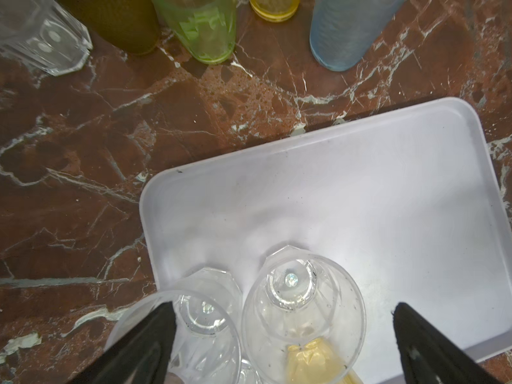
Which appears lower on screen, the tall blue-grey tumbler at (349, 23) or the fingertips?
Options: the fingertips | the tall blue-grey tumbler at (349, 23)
the fingertips
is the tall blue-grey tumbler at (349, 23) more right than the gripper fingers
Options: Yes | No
Yes
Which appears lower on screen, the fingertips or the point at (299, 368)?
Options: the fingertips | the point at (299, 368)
the point at (299, 368)
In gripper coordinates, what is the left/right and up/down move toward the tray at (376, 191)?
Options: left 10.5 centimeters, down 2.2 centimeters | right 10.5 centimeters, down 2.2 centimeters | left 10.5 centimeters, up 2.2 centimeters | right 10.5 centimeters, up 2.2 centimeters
right 10.5 centimeters, down 2.2 centimeters
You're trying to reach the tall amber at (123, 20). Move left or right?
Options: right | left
left
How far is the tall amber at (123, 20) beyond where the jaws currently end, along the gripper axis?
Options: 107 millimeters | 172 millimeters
172 millimeters
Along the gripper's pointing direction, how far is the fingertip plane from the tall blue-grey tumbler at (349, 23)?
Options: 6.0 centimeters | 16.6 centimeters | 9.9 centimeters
16.6 centimeters
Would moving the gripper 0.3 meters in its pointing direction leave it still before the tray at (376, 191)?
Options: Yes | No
No
